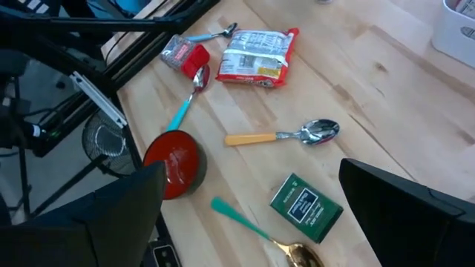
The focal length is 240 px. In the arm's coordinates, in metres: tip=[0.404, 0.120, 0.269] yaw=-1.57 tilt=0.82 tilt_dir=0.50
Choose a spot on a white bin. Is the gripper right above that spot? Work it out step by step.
White bin: pixel (454, 28)
Spot straight below the gripper: (329, 202)
Gap right in the picture ≈ 0.172 m
Gap up in the picture ≈ 0.202 m
Picture right, in the arm's axes = (cos(yaw), sin(yaw)) = (cos(-1.57), sin(-1.57)) = (0.001, -1.000)
Picture up, in the arm's axes = (-sin(yaw), cos(yaw)) = (1.000, 0.001)
Move = gap right × picture right + gap up × picture up = 0.172 × (0.001, -1.000) + 0.202 × (1.000, 0.001) = (0.202, -0.172) m
New position = tip + move = (0.404, 0.120) + (0.202, -0.172) = (0.606, -0.052) m
Distance to move = √(0.202² + (-0.172)²) = 0.265 m
Lined up (within 0.02 m)? 0.265 ≥ 0.02, so no
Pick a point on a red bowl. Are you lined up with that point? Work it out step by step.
Red bowl: pixel (174, 148)
Spot straight below the gripper: (329, 202)
Gap right in the picture ≈ -0.242 m
Gap up in the picture ≈ 0.094 m
Picture right, in the arm's axes = (cos(yaw), sin(yaw)) = (cos(-1.57), sin(-1.57)) = (0.001, -1.000)
Picture up, in the arm's axes = (-sin(yaw), cos(yaw)) = (1.000, 0.001)
Move = gap right × picture right + gap up × picture up = -0.242 × (0.001, -1.000) + 0.094 × (1.000, 0.001) = (0.094, 0.242) m
New position = tip + move = (0.404, 0.120) + (0.094, 0.242) = (0.498, 0.362) m
Distance to move = √(0.094² + 0.242²) = 0.260 m
Lined up (within 0.02 m)? 0.260 ≥ 0.02, so no
